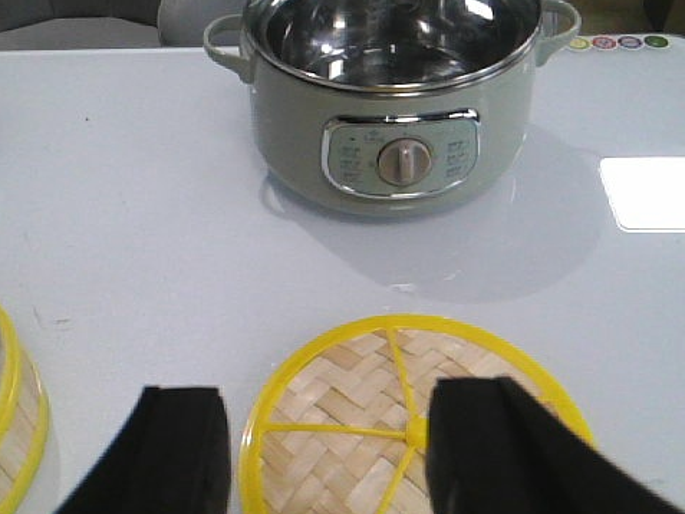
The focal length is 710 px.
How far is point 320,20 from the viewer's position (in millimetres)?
609

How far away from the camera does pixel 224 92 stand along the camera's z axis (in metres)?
0.75

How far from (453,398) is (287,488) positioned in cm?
34.3

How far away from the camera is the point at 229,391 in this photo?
50.1 cm

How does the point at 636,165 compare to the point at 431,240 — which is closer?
the point at 431,240

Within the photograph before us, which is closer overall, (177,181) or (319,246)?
(319,246)

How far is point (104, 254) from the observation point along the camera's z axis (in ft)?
1.94

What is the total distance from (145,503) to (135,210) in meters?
0.57

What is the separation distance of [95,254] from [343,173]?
224 millimetres

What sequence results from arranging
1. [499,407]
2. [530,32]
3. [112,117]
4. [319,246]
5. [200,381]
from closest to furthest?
[499,407]
[200,381]
[530,32]
[319,246]
[112,117]

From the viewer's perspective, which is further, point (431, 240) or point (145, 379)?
point (431, 240)

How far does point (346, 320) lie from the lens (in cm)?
54.3

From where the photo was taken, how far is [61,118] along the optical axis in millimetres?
724

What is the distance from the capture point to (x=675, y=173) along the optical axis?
65.4cm

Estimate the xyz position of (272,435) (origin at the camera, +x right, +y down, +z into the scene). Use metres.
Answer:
(-0.045, 0.114, 0.453)

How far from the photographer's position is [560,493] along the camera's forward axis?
0.08 meters

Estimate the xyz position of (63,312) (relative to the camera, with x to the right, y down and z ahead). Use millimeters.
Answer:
(-219, 43, 549)

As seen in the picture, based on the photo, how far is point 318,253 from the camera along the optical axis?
590 mm

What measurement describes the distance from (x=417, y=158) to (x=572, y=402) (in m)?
0.20

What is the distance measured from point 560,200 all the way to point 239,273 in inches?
11.39

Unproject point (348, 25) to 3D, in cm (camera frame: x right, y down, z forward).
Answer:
(0.5, -19.9, 60.4)

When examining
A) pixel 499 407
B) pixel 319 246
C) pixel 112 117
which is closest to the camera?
pixel 499 407

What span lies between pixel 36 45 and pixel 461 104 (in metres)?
1.11
